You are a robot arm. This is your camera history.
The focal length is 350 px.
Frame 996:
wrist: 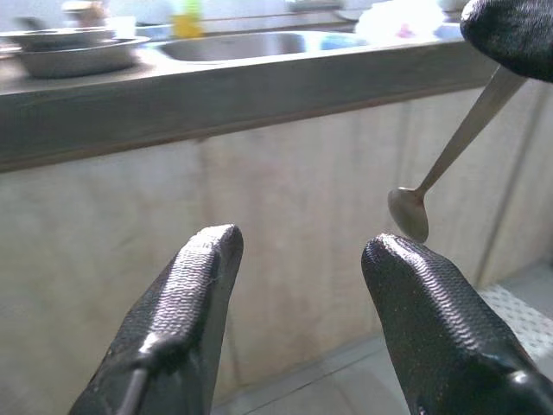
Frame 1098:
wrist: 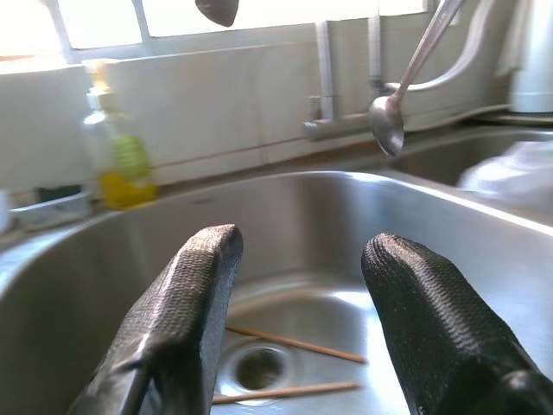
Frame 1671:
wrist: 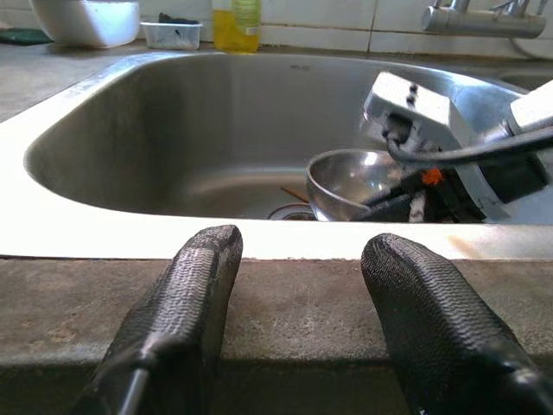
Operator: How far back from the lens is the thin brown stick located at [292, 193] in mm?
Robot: The depth is 552 mm.
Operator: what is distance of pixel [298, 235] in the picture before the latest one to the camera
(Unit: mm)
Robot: It's roughly 531 mm from the lens.
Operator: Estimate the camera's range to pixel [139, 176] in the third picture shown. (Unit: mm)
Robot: The depth is 367 mm.
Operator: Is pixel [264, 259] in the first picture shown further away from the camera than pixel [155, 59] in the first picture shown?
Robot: Yes.
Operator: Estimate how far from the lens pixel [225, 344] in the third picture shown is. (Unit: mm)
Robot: About 85 mm from the camera.
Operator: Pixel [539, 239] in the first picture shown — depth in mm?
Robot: About 1095 mm.
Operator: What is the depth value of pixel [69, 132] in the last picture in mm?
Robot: It's roughly 235 mm from the lens.
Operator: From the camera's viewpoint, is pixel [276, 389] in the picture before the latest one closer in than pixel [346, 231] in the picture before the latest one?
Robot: Yes.
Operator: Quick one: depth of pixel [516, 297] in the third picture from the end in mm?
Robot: About 1123 mm.
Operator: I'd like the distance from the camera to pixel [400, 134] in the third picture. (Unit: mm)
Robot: Approximately 199 mm.
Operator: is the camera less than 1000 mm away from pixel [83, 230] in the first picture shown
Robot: Yes.
